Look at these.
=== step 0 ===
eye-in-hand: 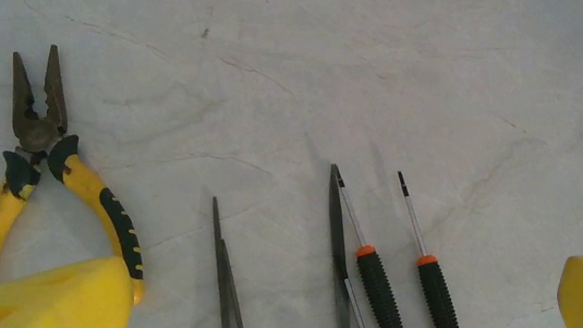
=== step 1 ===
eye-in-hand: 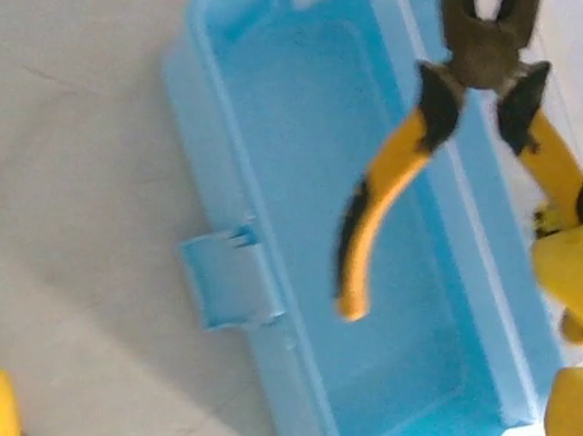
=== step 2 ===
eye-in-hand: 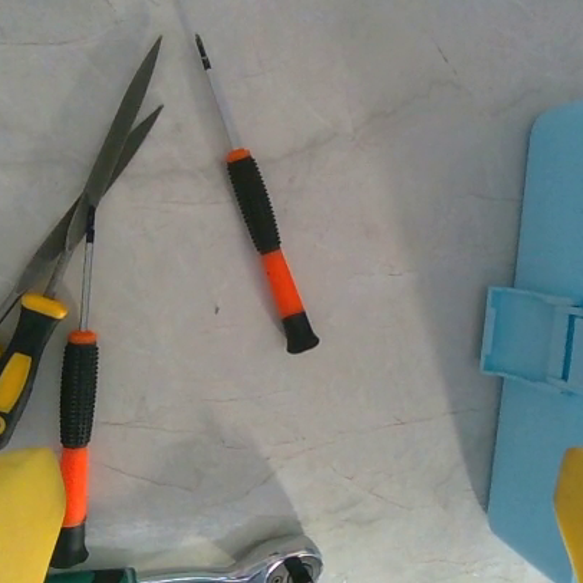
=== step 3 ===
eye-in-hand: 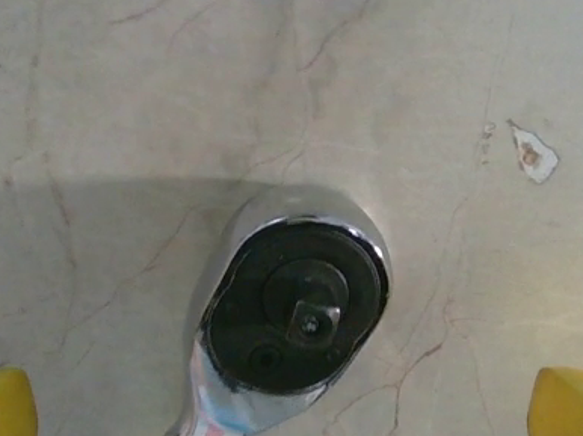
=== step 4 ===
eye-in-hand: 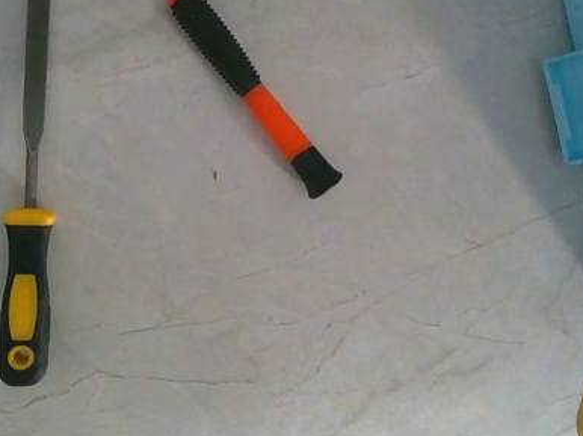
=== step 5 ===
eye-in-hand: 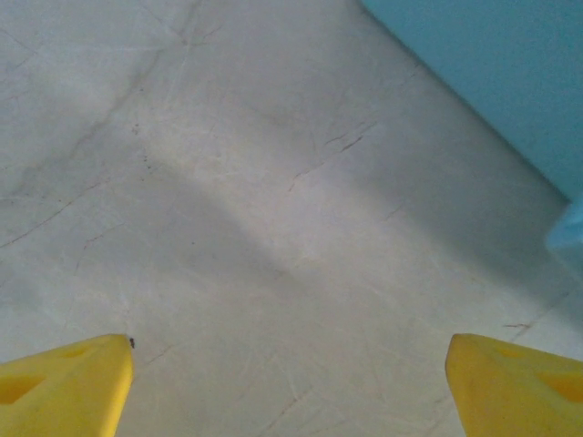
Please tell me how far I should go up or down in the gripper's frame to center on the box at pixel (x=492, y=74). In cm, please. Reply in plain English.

6.5cm up relative to the gripper axis.

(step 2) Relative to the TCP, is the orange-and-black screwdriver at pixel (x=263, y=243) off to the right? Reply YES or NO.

NO.

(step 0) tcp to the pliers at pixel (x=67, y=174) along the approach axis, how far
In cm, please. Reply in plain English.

11.8cm along the approach axis.

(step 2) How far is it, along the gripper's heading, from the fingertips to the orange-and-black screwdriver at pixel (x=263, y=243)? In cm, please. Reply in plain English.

Around 16.1cm forward.

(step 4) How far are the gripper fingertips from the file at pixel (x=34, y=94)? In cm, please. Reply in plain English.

16.2cm in a straight line.

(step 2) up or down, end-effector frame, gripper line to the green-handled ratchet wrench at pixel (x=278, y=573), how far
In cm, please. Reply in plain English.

16.9cm down.

